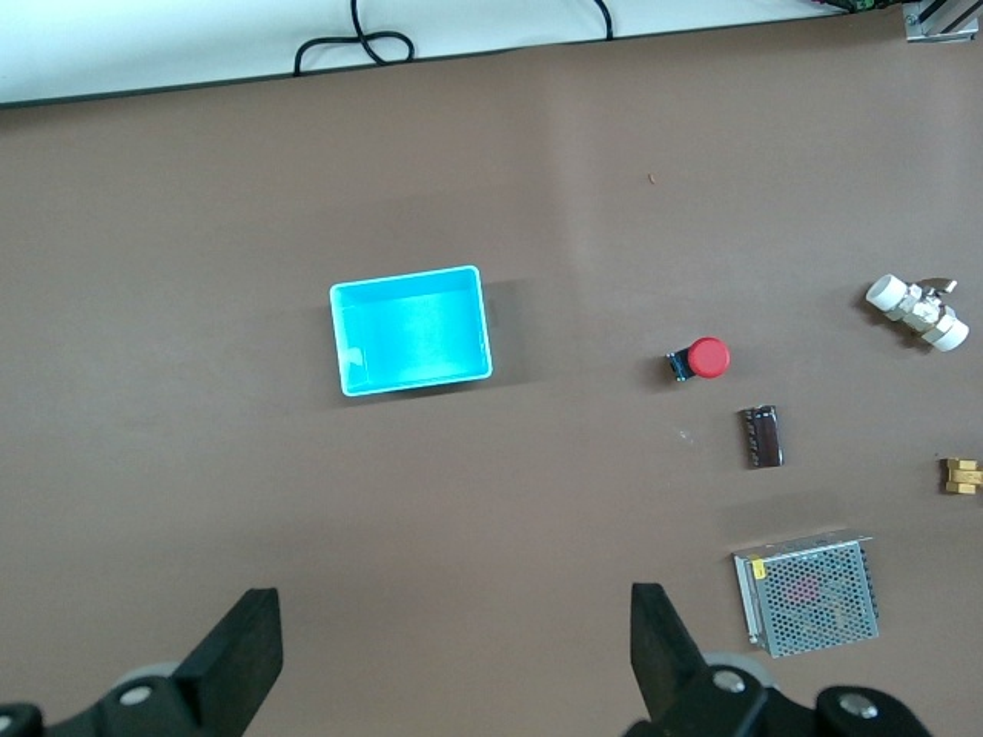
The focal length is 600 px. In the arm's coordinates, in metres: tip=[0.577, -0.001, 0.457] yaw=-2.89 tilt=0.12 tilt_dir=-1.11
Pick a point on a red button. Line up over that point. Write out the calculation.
Red button: at (708, 356)
Spot straight below the gripper: (498, 445)
Error right in the picture ~ 0.198 m
Error up in the picture ~ 0.084 m
Picture right, in the arm's axes = (cos(yaw), sin(yaw)) = (cos(-2.89), sin(-2.89)) = (-0.969, -0.249)
Picture up, in the arm's axes = (-sin(yaw), cos(yaw)) = (0.249, -0.969)
Move = error right * picture right + error up * picture up = 0.198 * (-0.969, -0.249) + 0.084 * (0.249, -0.969) = (-0.171, -0.131) m
Target = tip + move = (0.577, -0.001) + (-0.171, -0.131) = (0.406, -0.132) m
Length of the move = sqrt((-0.171)**2 + (-0.131)**2) = 0.215 m
Lined up already (within 0.02 m)? 0.215 >= 0.02, so no
